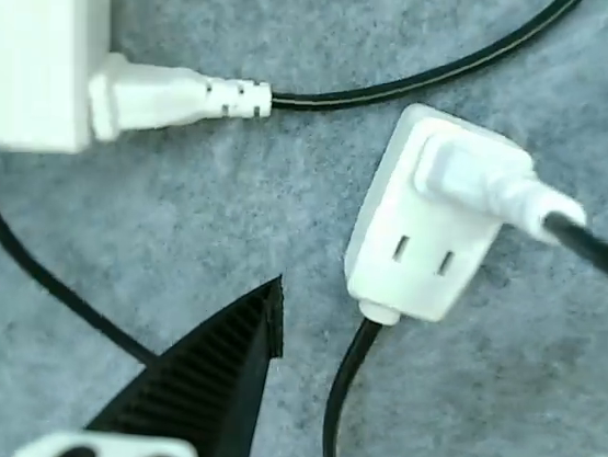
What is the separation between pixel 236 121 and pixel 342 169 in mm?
30

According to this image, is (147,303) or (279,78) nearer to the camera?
(279,78)

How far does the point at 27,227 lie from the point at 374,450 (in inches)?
5.15

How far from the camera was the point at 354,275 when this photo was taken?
121mm

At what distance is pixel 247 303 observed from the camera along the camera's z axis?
11.7 cm

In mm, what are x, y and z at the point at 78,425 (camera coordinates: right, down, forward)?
(-76, 66, 168)

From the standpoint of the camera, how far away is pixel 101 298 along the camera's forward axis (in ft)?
0.48

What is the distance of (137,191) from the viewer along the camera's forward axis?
0.438 ft

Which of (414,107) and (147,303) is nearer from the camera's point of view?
(414,107)

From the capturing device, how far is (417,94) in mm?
120

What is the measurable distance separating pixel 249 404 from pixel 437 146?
6.7 centimetres

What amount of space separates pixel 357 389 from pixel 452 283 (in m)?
0.06

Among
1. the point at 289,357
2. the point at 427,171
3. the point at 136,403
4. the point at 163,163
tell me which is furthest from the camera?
the point at 289,357

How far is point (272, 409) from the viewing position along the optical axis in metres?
0.17

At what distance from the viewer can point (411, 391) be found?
15.9 centimetres

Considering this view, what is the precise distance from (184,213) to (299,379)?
0.07 m

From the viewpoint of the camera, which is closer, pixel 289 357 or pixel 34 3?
pixel 34 3

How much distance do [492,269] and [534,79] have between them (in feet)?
0.17

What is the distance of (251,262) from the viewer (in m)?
0.14

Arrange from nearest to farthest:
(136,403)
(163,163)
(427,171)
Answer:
(136,403)
(427,171)
(163,163)

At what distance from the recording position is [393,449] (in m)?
0.17

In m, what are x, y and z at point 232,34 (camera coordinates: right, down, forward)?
(-0.017, -0.046, 0.117)

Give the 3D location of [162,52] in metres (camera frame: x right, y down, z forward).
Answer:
(-0.034, -0.042, 0.119)
